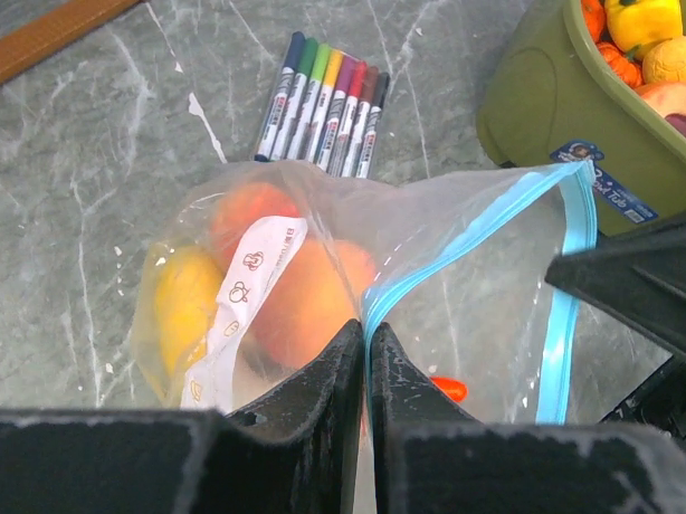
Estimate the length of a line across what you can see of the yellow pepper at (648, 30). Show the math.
Real size ~ 7.7 cm
Edges: (608, 30), (683, 30)
Size in the image = 683 - 608 = 75 px
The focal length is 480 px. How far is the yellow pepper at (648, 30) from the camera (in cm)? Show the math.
Distance from the camera = focal length * real size / size in the image = 480 * 7.7 / 75 = 49.3 cm
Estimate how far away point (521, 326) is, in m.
0.471
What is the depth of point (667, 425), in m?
0.500
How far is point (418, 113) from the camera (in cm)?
48.9
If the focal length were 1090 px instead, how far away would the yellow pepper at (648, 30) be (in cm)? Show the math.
Distance from the camera = focal length * real size / size in the image = 1090 * 7.7 / 75 = 111.9 cm
